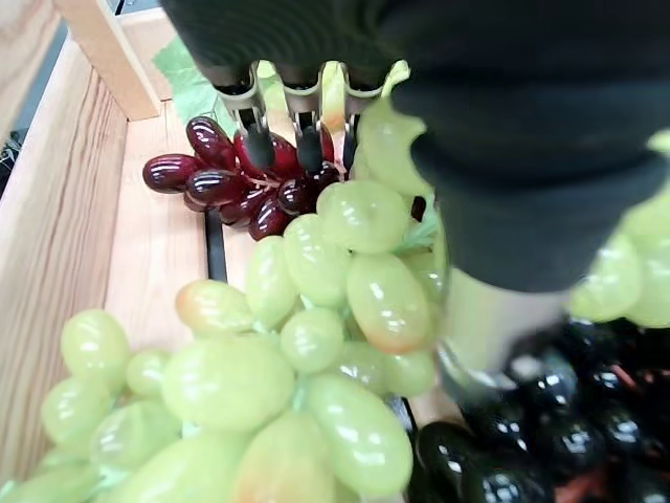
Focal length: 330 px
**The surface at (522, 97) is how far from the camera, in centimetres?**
It's about 4 centimetres away.

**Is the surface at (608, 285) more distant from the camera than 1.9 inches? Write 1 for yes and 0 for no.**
1

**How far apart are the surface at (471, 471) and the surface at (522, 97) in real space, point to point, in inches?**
Around 4 inches, point to point.

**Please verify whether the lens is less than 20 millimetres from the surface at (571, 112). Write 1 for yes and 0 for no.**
0

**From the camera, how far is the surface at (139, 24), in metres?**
Close to 0.23 metres.

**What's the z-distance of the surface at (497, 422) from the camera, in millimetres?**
Somewhere near 106 millimetres.

